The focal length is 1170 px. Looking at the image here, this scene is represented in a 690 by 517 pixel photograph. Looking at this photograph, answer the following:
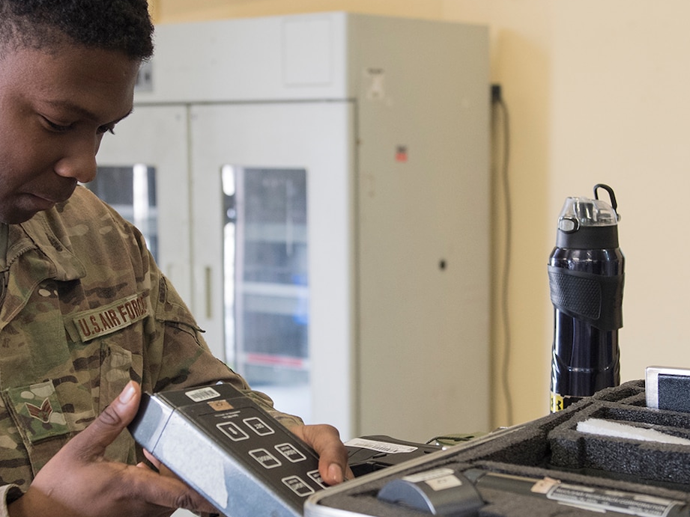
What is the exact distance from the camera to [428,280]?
346 cm

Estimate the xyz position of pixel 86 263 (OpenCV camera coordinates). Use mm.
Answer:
(-346, 7, 1565)

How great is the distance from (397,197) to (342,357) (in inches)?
19.1

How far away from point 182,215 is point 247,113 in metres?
0.40

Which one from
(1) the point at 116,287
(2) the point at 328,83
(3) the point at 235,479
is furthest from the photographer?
(2) the point at 328,83

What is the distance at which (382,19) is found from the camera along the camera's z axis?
3.24 m

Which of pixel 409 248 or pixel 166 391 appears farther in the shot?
pixel 409 248

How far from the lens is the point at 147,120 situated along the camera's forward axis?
3.56 meters

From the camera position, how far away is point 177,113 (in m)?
3.50

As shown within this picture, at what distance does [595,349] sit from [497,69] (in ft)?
7.86

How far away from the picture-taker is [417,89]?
3366 mm

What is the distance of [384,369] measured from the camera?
3.36 meters

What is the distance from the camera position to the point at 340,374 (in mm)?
3259

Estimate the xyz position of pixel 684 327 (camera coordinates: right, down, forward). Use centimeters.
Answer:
(98, 20, 334)

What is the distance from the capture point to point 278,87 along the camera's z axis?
3280mm

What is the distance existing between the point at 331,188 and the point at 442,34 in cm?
61

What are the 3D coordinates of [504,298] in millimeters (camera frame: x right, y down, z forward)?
(508, 129, 3703)

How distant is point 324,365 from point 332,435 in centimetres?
210

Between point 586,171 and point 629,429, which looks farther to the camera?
point 586,171

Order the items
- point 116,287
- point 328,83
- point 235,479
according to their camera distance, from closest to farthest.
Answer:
1. point 235,479
2. point 116,287
3. point 328,83

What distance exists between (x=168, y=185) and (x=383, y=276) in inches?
29.1

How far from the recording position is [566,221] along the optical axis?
1384 millimetres
